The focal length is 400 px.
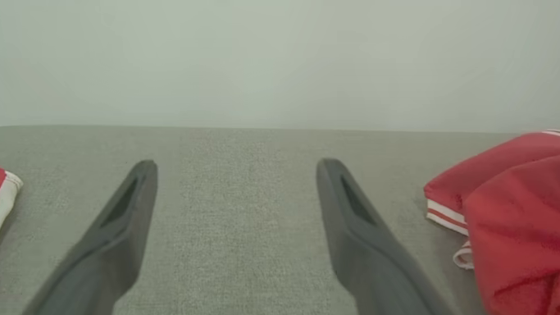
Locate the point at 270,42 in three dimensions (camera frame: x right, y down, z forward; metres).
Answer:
(-0.014, -0.170, 0.593)

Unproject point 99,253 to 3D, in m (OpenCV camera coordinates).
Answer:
(-0.036, 0.019, 0.075)

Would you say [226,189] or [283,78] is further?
[283,78]

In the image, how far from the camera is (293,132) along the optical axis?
0.464 metres

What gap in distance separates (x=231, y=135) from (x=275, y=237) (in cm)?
17.9

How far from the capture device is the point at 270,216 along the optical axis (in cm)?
31.6

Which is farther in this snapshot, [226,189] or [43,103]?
[43,103]

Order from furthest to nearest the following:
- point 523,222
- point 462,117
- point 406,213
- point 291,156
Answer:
point 462,117
point 291,156
point 406,213
point 523,222

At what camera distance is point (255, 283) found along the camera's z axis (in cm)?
25.6

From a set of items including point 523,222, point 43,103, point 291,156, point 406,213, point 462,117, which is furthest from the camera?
point 462,117

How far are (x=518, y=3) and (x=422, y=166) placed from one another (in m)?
0.371

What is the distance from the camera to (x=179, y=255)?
0.885ft

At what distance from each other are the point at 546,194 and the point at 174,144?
0.319 m

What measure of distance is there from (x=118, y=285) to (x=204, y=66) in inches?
21.43

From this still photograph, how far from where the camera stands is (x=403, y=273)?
7.7cm

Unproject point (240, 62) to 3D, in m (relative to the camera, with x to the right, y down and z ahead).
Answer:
(-0.060, -0.143, 0.601)

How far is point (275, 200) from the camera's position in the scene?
0.335 meters

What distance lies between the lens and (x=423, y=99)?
0.671 m

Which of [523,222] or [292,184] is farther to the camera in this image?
[292,184]

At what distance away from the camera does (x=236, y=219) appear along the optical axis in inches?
12.15

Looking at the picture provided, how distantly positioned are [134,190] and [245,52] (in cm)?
52.8

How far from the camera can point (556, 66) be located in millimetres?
674

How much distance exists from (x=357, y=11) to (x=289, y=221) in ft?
1.299
